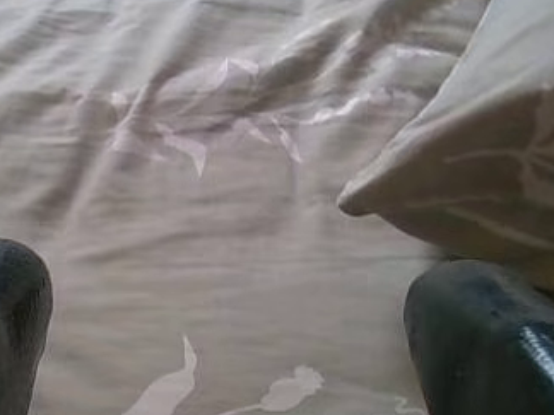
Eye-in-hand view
Distance from the surface at (327, 296) to the surface at (154, 75)? Use cm. Roughly is fine.
20 centimeters
Now find how far the surface at (375, 298) is from the surface at (436, 72). Use cm. Roughly is fine.
17 centimeters
Please compare the surface at (154, 75) and the surface at (515, 33) and say which is nearer to the camera.
the surface at (515, 33)
Say how much deeper the surface at (436, 72) sits than the surface at (327, 296). Use cm. Roughly is fine.
10 centimeters
The surface at (423, 313) closer than 19 centimeters to the lens?
yes
I need to know if the surface at (387, 161) is closer than 80 centimeters to the camera.
yes
